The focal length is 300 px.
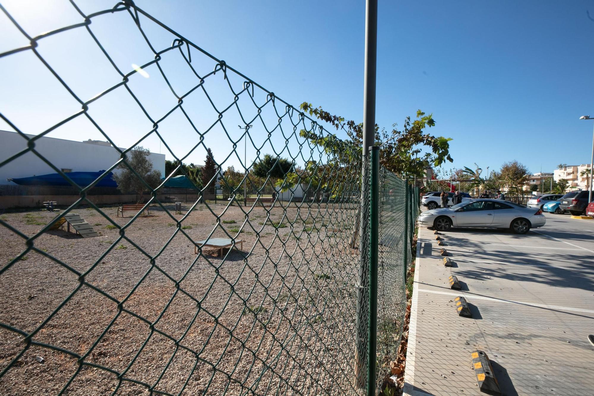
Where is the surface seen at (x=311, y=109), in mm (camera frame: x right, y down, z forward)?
(388, -2343, 8039)

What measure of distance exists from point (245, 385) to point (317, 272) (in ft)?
11.6

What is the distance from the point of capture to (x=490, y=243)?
941 cm

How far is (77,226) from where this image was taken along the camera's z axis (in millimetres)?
10469

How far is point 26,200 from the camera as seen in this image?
18.3m

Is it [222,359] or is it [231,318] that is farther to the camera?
[231,318]

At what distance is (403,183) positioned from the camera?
593 centimetres

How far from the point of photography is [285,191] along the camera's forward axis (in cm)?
191

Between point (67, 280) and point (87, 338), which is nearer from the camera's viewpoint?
point (87, 338)

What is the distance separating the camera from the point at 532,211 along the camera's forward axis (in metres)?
11.3

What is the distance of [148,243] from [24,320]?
571 centimetres

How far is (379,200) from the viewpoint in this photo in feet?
9.21

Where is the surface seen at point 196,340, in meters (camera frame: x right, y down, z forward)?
(-1.22, 1.74, 3.71)

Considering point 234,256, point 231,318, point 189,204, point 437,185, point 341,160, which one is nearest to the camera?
point 341,160

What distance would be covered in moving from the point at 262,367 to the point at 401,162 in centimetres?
645

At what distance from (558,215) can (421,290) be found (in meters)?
21.3

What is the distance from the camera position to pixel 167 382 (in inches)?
115

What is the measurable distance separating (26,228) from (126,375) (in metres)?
11.4

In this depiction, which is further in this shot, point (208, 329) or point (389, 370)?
point (208, 329)

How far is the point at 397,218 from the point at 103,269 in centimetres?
635

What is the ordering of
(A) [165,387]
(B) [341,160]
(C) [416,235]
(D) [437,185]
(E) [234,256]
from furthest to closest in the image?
1. (D) [437,185]
2. (C) [416,235]
3. (E) [234,256]
4. (A) [165,387]
5. (B) [341,160]

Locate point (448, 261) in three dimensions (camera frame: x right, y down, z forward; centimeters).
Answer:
(324, 137, 652)

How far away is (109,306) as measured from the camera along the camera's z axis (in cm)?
471
